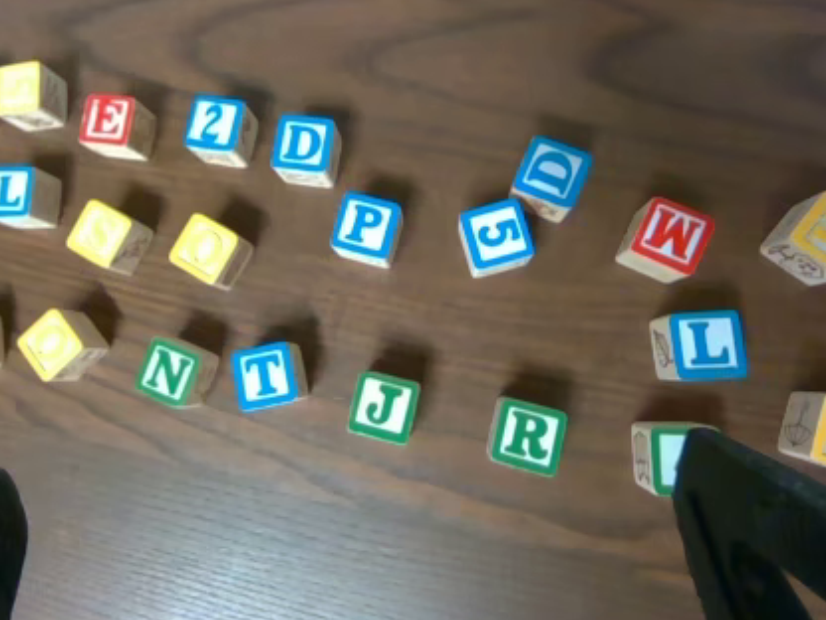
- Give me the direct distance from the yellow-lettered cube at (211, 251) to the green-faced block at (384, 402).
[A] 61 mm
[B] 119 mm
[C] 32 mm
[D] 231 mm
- [B] 119 mm
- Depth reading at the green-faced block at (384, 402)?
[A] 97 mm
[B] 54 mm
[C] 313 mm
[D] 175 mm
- [C] 313 mm
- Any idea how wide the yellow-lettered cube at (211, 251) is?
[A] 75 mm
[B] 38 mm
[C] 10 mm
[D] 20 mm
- [B] 38 mm
